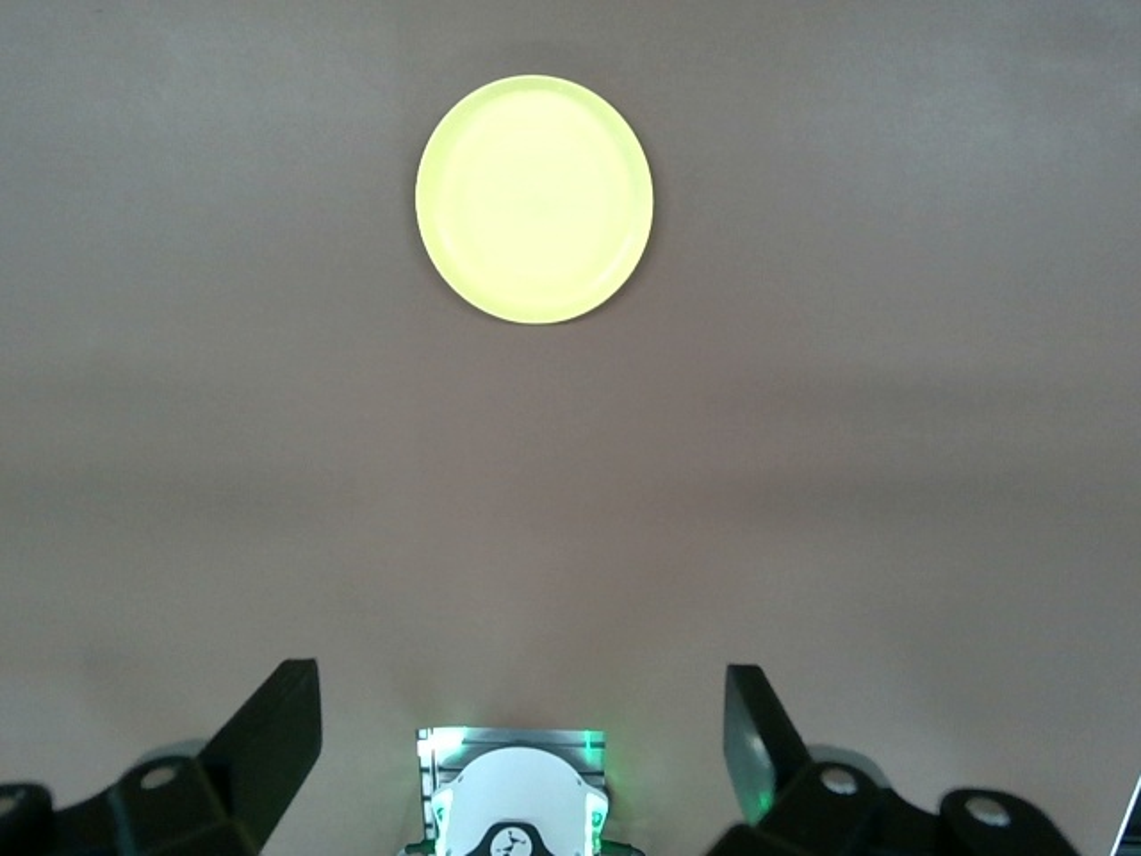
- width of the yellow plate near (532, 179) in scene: 18.4 centimetres
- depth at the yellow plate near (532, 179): 54.3 centimetres
